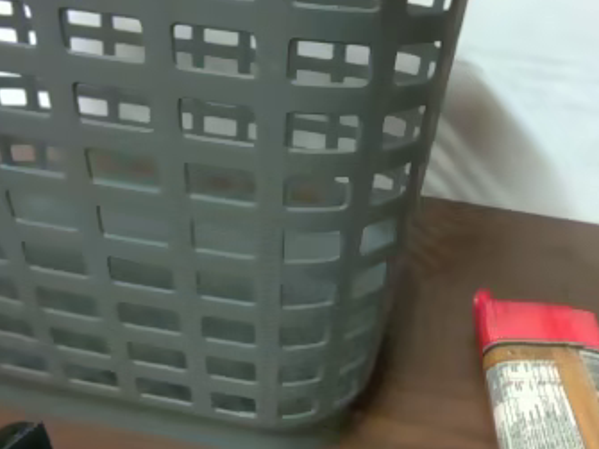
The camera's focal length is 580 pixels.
Prompt: Along the viewing direction, how far away is the point at column 310, row 415?
1) 11 inches
2) 23 inches
3) 5 inches
4) 2 inches
Response: 1) 11 inches

Prompt: Check whether the distance from the camera to the point at column 580, row 342 is below 30 inches.
1) Yes
2) No
Response: 1) Yes

Prompt: How much more distant than the point at column 27, row 279 is the point at column 582, row 47?
1) 10 inches
2) 18 inches
Response: 1) 10 inches

Prompt: Please tell me the depth of the point at column 136, row 194 as seen from the camera.
1) 9 inches
2) 3 inches
3) 14 inches
4) 5 inches
Response: 1) 9 inches

Prompt: the depth at the point at column 544, row 360?
1) 13 inches
2) 21 inches
Response: 1) 13 inches

Prompt: Camera-to-point at column 567, row 70 range?
1) 70 inches
2) 21 inches
3) 38 inches
Response: 2) 21 inches

